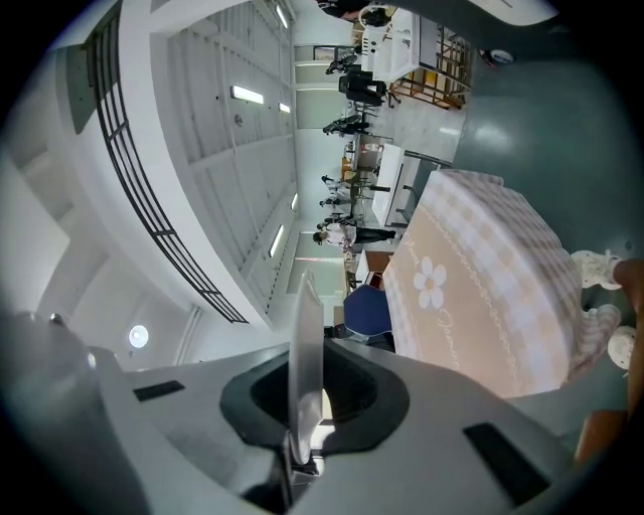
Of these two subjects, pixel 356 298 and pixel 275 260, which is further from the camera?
pixel 275 260

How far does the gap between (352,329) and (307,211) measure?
4.932 m

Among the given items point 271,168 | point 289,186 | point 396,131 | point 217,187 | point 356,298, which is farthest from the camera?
point 289,186

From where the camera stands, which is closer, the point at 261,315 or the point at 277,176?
the point at 261,315

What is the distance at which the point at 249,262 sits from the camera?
2.697m

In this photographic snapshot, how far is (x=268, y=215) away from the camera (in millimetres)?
3719

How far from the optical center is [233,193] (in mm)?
2174

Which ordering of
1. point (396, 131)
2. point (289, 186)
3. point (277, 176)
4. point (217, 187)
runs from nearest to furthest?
point (217, 187) < point (396, 131) < point (277, 176) < point (289, 186)

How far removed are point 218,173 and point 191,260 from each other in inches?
53.91

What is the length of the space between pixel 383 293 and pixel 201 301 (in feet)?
13.541

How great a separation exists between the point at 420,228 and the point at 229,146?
2.808 metres

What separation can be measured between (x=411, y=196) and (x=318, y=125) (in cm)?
489.1

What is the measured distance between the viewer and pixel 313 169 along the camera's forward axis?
5.092m

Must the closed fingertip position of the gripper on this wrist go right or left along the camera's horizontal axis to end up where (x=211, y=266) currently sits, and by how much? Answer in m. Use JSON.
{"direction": "left", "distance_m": 1.472}

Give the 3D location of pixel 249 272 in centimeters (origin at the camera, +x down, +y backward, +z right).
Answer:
(14.8, -254.6, -129.5)

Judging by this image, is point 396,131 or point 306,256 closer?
point 396,131

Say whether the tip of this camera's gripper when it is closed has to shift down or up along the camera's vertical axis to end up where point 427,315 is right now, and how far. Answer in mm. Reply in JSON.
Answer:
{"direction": "down", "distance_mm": 117}

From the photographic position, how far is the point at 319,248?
5.606 m

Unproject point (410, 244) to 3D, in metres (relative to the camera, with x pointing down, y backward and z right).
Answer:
(-0.077, -0.572, 0.359)

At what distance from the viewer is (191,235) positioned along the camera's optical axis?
1.411 m

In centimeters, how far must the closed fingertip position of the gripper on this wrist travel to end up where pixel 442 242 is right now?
46.7

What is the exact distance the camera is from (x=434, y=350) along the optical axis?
363mm

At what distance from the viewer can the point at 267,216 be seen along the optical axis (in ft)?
12.098

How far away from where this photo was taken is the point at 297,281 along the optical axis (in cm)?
472.5

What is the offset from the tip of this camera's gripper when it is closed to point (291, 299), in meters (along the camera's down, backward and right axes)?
(0.961, -4.128, -0.874)

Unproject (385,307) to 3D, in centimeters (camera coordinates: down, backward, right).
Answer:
(37.0, -121.4, 53.9)

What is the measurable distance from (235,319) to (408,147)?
519.3cm
